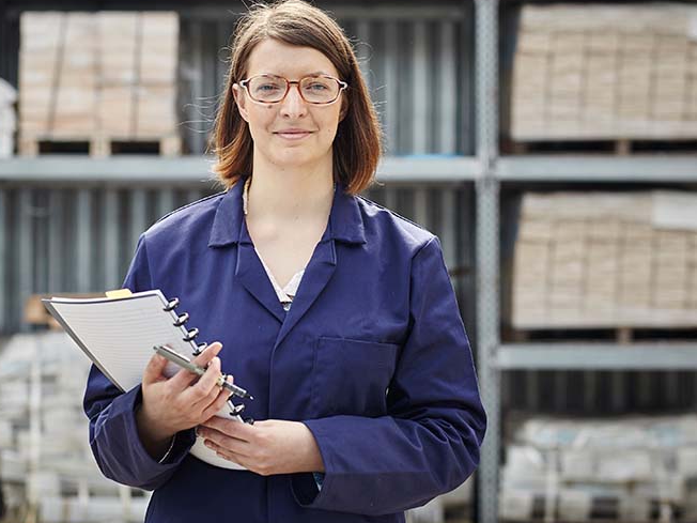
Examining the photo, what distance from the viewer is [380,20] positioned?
8.37m

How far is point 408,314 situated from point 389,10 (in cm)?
622

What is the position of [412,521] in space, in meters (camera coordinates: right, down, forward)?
(0.41, 1.67, 7.20)

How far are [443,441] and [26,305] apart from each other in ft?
21.1

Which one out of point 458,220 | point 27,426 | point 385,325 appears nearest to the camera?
point 385,325

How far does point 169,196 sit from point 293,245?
20.0 feet

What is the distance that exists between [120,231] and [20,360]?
5.00 feet

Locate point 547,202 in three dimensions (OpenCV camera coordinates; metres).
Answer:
(1.27, -0.37, 7.13)

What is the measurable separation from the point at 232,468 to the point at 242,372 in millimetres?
192

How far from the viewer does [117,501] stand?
22.9 feet

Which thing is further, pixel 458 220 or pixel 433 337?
pixel 458 220

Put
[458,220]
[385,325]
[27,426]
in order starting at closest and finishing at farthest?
[385,325] < [27,426] < [458,220]

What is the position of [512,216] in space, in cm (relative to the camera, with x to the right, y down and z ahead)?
(112, -31, 763)

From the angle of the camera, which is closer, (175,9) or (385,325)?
(385,325)

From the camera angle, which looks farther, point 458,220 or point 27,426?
point 458,220

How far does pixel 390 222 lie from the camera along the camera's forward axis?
2.40 m

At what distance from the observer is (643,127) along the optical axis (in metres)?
7.25

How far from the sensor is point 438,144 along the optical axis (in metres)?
8.39

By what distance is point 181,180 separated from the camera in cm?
729

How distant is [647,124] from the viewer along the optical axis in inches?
285

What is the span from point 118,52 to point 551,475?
3.88 m

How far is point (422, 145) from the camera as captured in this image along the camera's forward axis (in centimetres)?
837

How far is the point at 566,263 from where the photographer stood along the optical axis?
23.4 ft
